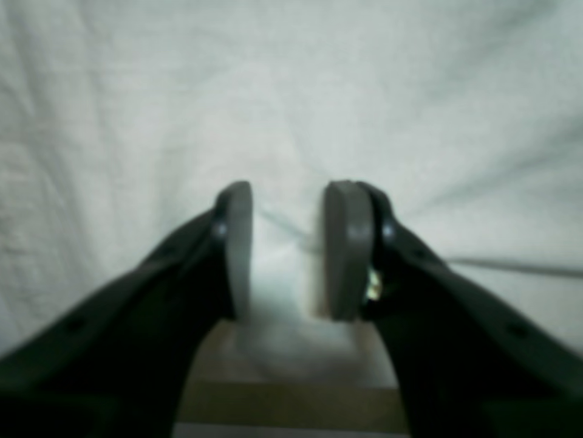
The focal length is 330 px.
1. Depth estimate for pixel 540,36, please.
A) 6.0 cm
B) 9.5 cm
B) 9.5 cm
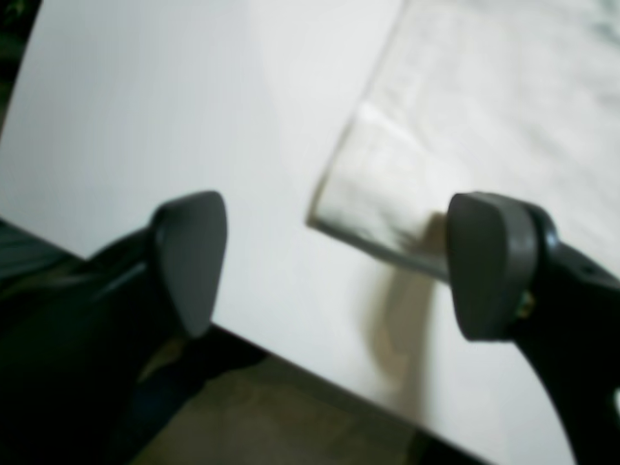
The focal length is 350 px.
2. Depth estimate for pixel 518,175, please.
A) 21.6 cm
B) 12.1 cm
B) 12.1 cm
